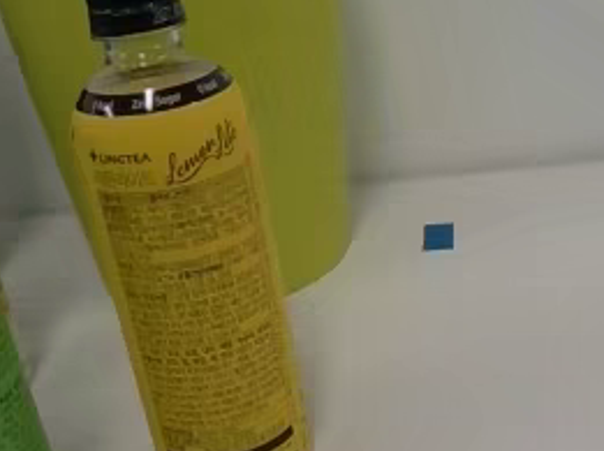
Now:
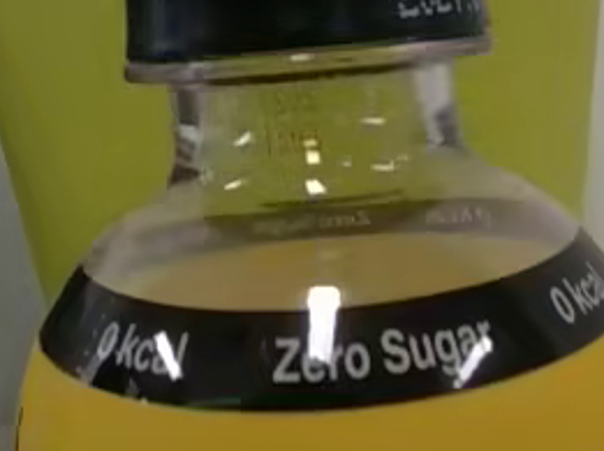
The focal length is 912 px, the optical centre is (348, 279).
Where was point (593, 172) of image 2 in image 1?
[380, 14]
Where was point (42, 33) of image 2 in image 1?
out of view
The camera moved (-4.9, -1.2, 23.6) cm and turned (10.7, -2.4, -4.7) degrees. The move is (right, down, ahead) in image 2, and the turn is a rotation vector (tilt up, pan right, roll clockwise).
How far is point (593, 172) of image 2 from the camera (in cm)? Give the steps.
In image 1: (380, 14)
Lens distortion: small
Without the rotation = (380, 14) rotated by (-10.7, 2.4, 4.7) degrees = (431, 195)
Disparity in x = 431 - 593 = -162 px
Pixels from centre = 431 - 348 = 83 px
Depth = (focal length * move right - pixels from centre * move ahead) / disparity = (912 * (-4.9) - 83 * 23.6) / (-162) = (-4468.8 - 1958.8) / (-162) = -6427.6 / (-162) = 39.7 cm
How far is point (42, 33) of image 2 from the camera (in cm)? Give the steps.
In image 1: out of view, so can't triangulate
Depth ≈ 21.1 cm
